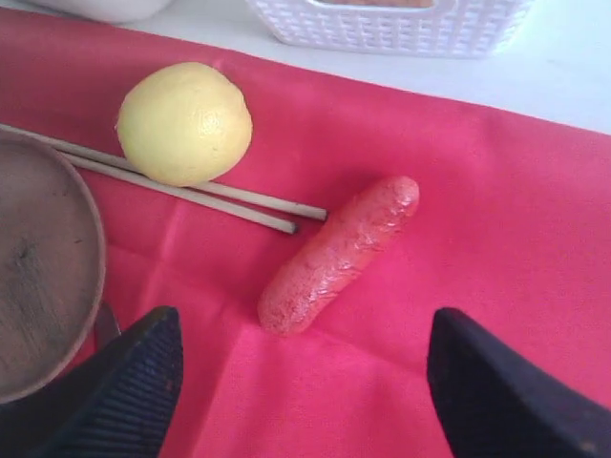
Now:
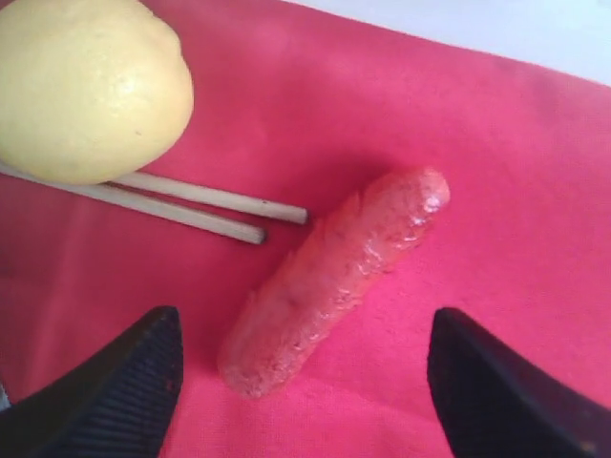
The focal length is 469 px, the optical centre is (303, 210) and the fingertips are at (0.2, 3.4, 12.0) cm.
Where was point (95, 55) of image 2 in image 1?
[193, 103]
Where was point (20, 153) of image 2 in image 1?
[146, 161]
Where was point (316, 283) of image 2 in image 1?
[324, 255]
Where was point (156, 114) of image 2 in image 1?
[227, 141]
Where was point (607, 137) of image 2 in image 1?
[546, 158]
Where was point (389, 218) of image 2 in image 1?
[373, 209]
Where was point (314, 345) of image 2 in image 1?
[324, 300]
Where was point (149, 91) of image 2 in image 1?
[223, 125]
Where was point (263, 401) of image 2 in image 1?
[287, 337]
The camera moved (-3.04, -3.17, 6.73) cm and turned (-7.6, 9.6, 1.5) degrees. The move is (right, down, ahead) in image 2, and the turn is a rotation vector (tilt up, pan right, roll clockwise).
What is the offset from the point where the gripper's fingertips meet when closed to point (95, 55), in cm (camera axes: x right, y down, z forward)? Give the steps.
Same point in image 1: (193, 103)
Lens distortion: small
Without the rotation = (193, 103) rotated by (7.6, -9.6, -1.5) degrees = (95, 31)
Parallax in y = 31 - 55 = -24 px
Pixels from centre = 31 - 210 = -179 px
Depth = (focal length * move down - pixels from centre * move ahead) / parallax = (469 * (-3.17) - (-179) * 6.73) / (-24) = (-1486.73 - (-1204.67)) / (-24) = -282.06 / (-24) = 11.8 cm
Right of the camera = (x - centre x) * depth / focal length = (95 - 303) * 11.8 / 469 = -5.2 cm
Down from the camera = (y - centre y) * depth / focal length = (55 - 210) * 11.8 / 469 = -3.9 cm
Offset = (right, down, depth) - fingertips = (-5.2, -3.9, 11.8) - (0.2, 3.4, 12.0) = (-5.4, -7.3, -0.2) cm
Between the fingers? no
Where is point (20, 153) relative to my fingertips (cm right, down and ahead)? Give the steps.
Same point in image 1: (146, 161)
Lens distortion: small
Without the rotation = (146, 161) rotated by (7.6, -9.6, -1.5) degrees = (45, 96)
Parallax in y = 96 - 153 = -57 px
Pixels from centre = 96 - 210 = -114 px
Depth = (focal length * move down - pixels from centre * move ahead) / parallax = (469 * (-3.17) - (-114) * 6.73) / (-57) = (-1486.73 - (-767.22)) / (-57) = -719.51 / (-57) = 12.6 cm
Right of the camera = (x - centre x) * depth / focal length = (20 - 303) * 12.6 / 469 = -7.6 cm
Down from the camera = (y - centre y) * depth / focal length = (153 - 210) * 12.6 / 469 = -1.5 cm
Offset = (right, down, depth) - fingertips = (-7.6, -1.5, 12.6) - (0.2, 3.4, 12.0) = (-7.8, -4.9, 0.6) cm
Between the fingers? no
